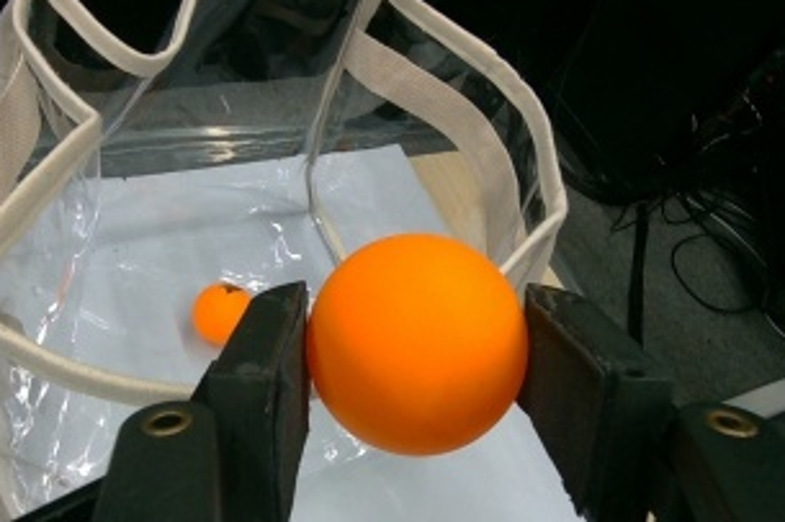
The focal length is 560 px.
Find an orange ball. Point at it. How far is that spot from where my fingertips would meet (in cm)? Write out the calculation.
Where the fingertips would meet: pixel (414, 327), depth ≈ 11.2 cm
Orange ball: pixel (220, 304), depth ≈ 35.5 cm
Ahead = object depth - fingertip depth = 35.5 - 11.2 = 24.3 cm
Right of the fingertips ≈ -10.4 cm
Down from the fingertips ≈ 0.0 cm
Distance = sqrt(ahead^2 + right^2 + down^2) = sqrt(24.3^2 + (-10.4)^2 + 0.0^2) = 26.4 cm
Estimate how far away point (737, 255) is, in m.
1.603
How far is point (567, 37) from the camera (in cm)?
138.9
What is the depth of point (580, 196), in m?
1.566
